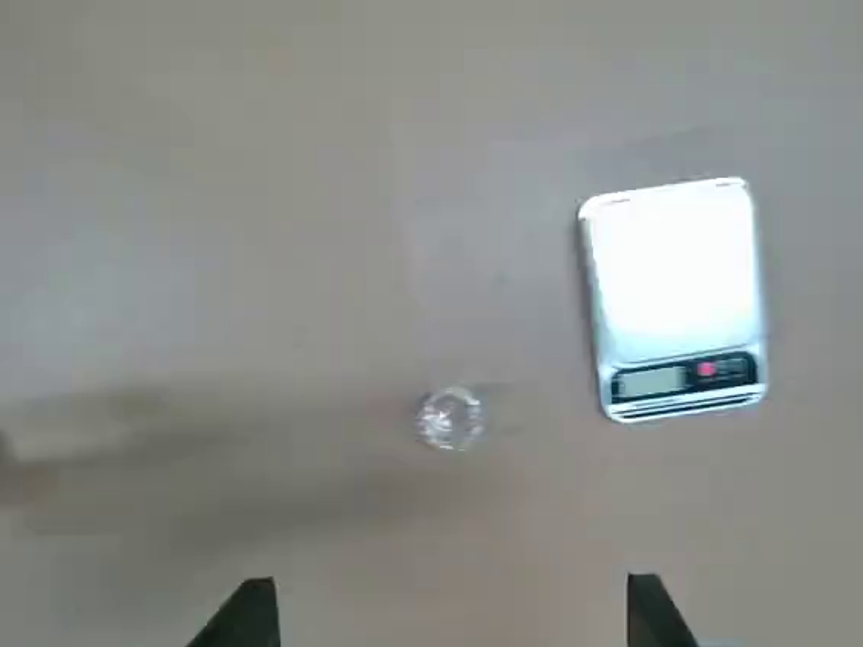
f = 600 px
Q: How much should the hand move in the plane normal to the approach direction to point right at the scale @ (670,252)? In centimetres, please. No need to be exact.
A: It's 16 centimetres right and 11 centimetres up.
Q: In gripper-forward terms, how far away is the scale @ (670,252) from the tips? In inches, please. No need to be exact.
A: 15 inches more.
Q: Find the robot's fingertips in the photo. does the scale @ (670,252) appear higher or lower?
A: The scale @ (670,252) is higher in the photo.
